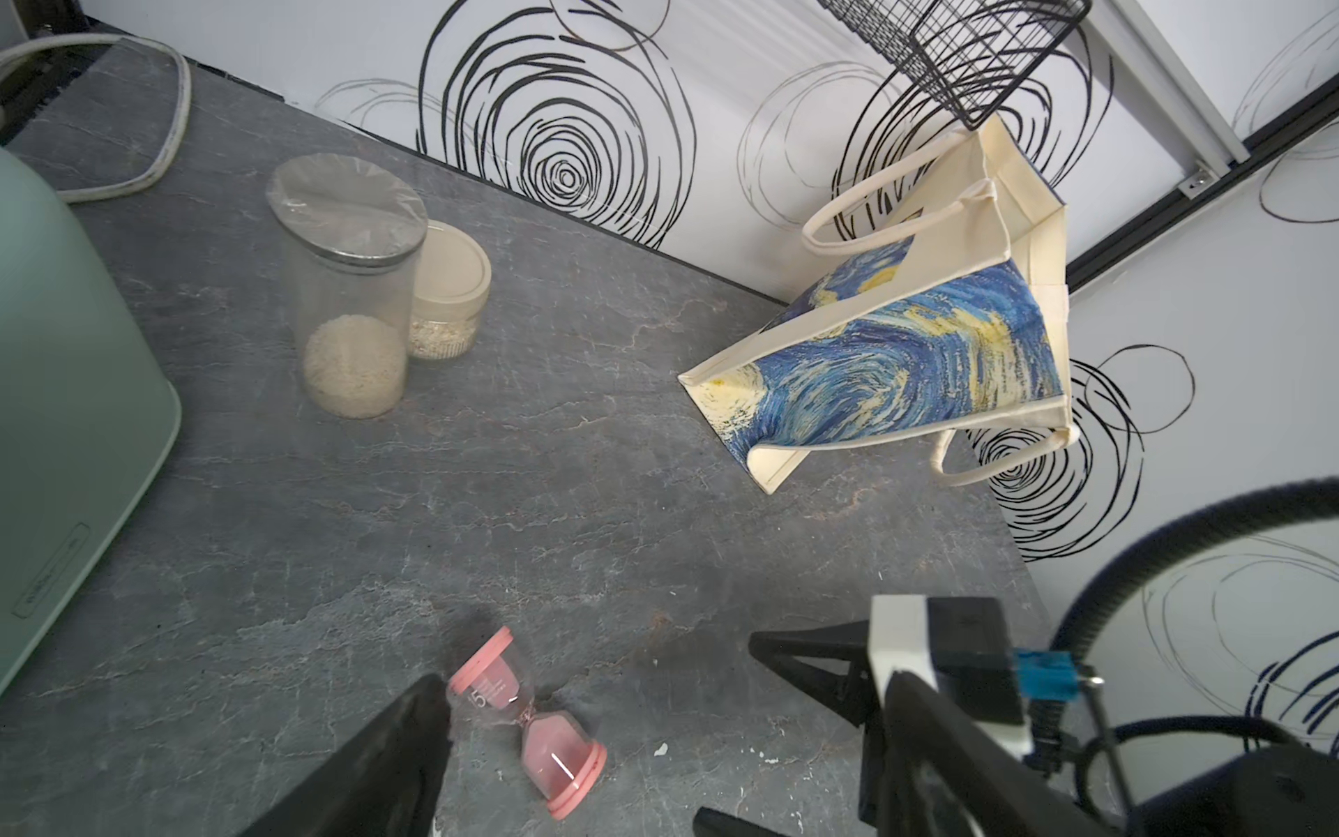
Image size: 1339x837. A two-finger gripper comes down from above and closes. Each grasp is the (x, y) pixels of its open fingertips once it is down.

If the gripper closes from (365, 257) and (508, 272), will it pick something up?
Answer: No

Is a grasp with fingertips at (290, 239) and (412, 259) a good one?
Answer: No

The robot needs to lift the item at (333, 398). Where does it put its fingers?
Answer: [[248, 234], [442, 264]]

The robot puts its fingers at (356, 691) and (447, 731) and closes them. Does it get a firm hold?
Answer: No

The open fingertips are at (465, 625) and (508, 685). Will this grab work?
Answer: Yes

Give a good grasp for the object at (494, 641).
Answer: [[461, 642], [495, 681]]

